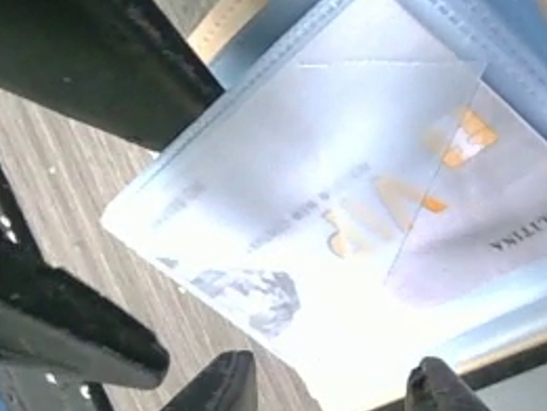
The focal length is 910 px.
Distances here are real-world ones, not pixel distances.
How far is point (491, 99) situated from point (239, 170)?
0.155 feet

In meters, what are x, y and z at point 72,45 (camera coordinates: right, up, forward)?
(-0.033, 0.026, 0.154)

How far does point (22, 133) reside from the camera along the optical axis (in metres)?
0.260

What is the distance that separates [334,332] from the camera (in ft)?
0.613

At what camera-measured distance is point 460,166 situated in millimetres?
151

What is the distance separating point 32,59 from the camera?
0.163m

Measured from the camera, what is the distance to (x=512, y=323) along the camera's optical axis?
16.1 cm

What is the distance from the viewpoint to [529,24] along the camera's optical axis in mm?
140

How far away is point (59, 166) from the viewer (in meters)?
0.253

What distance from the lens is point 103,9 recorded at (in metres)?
0.145

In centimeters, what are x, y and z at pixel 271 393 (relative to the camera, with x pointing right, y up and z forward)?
(0.0, -4.7, 22.5)

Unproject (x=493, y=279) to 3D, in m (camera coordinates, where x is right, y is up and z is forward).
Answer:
(0.040, -0.013, 0.159)

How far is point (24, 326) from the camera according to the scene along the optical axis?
132 millimetres
